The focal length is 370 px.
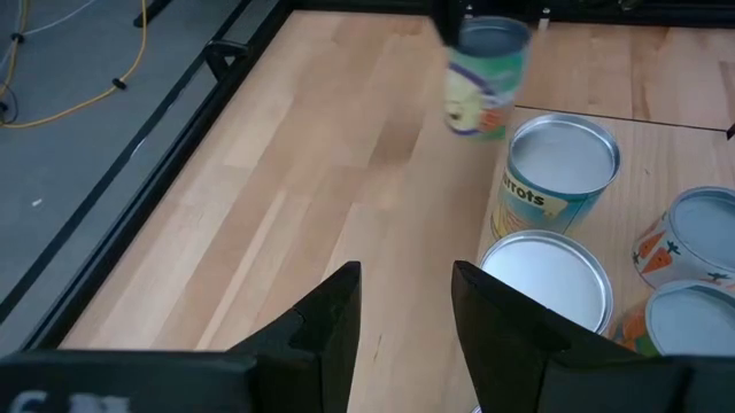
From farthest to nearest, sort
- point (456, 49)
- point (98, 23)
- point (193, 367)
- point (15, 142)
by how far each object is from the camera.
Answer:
point (98, 23), point (15, 142), point (456, 49), point (193, 367)

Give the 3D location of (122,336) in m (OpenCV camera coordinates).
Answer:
(-0.253, 0.129, 0.374)

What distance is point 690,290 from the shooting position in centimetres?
22.7

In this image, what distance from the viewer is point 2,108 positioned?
2.340 meters

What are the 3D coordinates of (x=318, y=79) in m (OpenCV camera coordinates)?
(-0.077, -0.194, 0.550)

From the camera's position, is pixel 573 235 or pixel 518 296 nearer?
pixel 518 296

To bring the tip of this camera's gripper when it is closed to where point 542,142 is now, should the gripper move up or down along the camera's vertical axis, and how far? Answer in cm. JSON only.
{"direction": "up", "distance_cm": 6.5}

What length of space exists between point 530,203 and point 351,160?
0.251 metres

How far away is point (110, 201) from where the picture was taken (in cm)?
179.7

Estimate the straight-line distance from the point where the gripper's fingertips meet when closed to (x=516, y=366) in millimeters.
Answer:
46

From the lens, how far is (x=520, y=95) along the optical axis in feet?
1.548

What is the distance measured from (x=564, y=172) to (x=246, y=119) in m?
0.428

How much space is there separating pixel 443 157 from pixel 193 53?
8.125ft

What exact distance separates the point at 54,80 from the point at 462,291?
3271 millimetres

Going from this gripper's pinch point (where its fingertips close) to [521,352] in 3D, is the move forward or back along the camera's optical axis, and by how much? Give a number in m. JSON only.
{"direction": "back", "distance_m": 0.043}

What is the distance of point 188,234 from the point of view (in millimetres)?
431

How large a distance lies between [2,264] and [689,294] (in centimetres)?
235.7

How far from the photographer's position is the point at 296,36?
62.0cm

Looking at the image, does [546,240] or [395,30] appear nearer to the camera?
[546,240]

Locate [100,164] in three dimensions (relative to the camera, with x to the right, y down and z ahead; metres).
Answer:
(-1.419, -0.240, 1.932)

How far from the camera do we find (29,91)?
7.884ft

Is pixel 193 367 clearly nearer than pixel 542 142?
Yes

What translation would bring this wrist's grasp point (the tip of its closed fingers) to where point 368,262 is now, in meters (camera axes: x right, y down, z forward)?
(-0.013, 0.034, 0.270)

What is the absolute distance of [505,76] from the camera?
29.2 cm

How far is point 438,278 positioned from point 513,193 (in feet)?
0.438

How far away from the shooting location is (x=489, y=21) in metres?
0.304

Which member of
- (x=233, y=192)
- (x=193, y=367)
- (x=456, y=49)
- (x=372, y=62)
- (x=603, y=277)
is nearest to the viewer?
(x=193, y=367)
